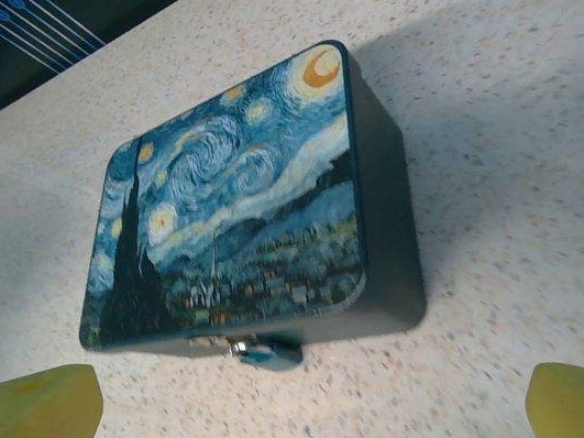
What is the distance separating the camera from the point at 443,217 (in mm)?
220

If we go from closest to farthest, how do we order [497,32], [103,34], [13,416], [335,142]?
[13,416], [335,142], [497,32], [103,34]

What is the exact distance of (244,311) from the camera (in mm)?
176

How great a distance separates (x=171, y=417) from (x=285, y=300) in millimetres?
166

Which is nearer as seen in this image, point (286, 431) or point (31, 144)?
point (286, 431)

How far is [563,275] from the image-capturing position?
7.09 inches

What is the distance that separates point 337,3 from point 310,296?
0.831 feet

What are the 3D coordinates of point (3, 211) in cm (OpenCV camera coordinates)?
(-36.3, -0.9, 54.9)

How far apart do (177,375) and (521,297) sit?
0.216m

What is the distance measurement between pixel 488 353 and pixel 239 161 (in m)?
0.144

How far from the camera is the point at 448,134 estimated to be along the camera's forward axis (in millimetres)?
235

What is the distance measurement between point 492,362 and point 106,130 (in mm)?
432

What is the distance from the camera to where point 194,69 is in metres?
0.408

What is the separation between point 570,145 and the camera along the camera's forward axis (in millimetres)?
197

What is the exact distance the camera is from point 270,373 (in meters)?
0.247

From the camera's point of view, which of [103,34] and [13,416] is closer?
[13,416]

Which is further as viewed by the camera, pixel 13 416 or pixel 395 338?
pixel 395 338

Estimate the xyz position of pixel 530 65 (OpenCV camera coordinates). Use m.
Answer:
(0.125, -0.080, 0.221)

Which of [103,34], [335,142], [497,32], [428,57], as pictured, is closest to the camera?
[335,142]

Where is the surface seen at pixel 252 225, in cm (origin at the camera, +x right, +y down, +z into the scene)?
(-1.7, 0.3, 19.0)

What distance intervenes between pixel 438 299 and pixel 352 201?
0.079 meters

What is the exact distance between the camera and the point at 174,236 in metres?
0.217

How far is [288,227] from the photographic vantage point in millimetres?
177
